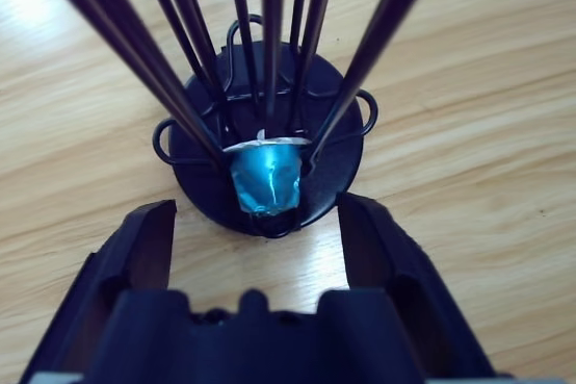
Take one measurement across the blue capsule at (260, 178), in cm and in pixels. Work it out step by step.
True size ≈ 3.0 cm
Edge pixels: (255, 215), (267, 138)
Apparent size = √((267 − 255)² + (215 − 138)²) = 78 px
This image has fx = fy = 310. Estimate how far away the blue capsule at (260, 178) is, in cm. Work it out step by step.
Depth = focal length × true size / apparent size = 310 × 3.0 / 78 = 11.9 cm
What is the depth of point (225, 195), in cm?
17.6
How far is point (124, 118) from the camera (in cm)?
18.7
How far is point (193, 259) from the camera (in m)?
0.183
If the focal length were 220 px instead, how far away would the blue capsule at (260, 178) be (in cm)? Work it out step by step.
Depth = focal length × true size / apparent size = 220 × 3.0 / 78 = 8.5 cm
